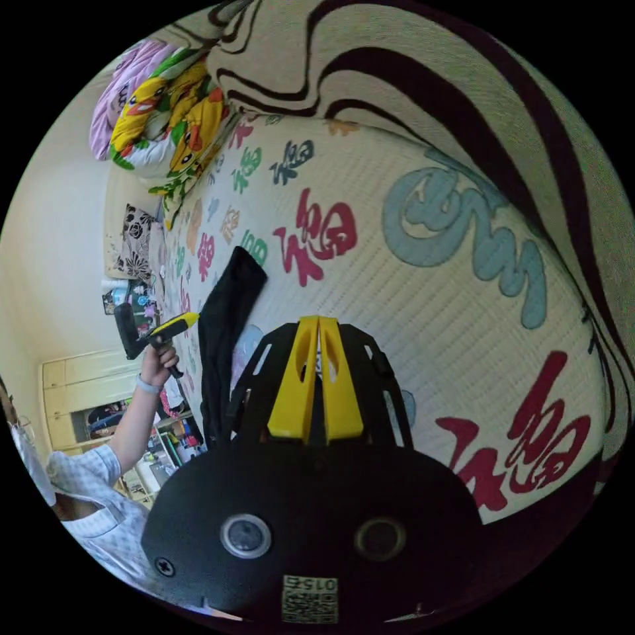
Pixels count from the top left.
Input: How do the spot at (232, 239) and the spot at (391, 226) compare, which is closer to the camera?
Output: the spot at (391, 226)
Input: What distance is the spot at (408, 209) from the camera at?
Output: about 6.8 inches
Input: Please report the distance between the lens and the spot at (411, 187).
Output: about 6.5 inches
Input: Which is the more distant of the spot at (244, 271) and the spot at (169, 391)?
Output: the spot at (169, 391)
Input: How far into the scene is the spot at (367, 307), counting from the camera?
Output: about 8.9 inches
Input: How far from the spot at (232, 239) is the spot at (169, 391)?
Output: about 89.2 inches
